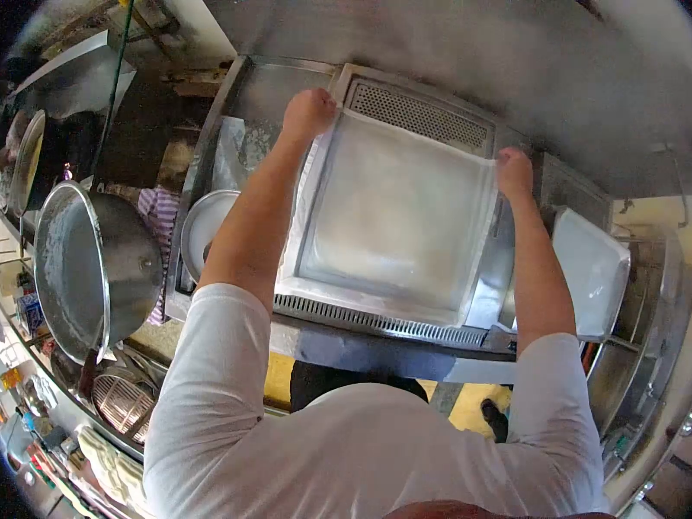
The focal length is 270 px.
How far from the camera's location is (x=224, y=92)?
525 mm

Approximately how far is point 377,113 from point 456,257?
14.03 inches

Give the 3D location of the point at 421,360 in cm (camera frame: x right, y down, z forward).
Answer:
(18.1, 24.4, 59.4)

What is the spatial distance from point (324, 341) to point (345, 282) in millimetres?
162

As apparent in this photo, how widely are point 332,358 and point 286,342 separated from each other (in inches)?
4.36

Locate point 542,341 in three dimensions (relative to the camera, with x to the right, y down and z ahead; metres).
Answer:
(0.250, 0.106, 0.261)

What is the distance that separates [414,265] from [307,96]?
15.38 inches

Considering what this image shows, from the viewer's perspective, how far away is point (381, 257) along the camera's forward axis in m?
0.529

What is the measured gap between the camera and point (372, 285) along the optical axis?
51.3cm

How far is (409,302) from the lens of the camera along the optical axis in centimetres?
53.2

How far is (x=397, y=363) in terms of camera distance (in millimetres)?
583

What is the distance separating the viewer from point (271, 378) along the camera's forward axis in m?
1.431

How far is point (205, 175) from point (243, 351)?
0.509 meters

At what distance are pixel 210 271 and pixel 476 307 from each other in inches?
25.57

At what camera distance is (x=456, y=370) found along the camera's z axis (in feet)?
2.031

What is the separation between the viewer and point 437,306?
0.541 meters

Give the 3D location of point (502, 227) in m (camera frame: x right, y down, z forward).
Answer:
(0.425, -0.088, 0.631)

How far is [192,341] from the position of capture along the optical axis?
0.201 m
